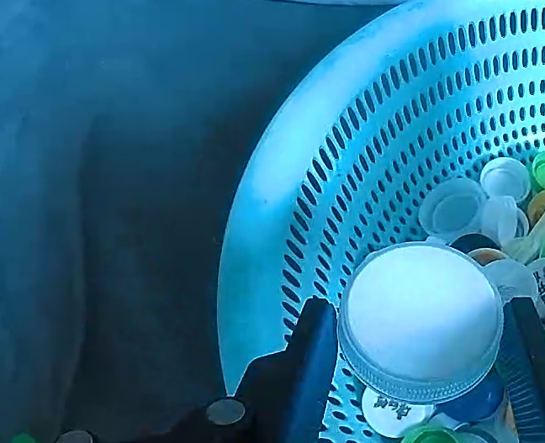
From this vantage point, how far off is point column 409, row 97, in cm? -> 26.3 cm
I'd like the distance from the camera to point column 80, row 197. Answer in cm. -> 39.0 cm
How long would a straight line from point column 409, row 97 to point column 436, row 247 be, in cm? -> 16.3 cm
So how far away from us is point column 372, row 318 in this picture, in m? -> 0.115 m
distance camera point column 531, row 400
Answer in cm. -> 8.2 cm
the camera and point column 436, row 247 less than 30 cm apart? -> yes
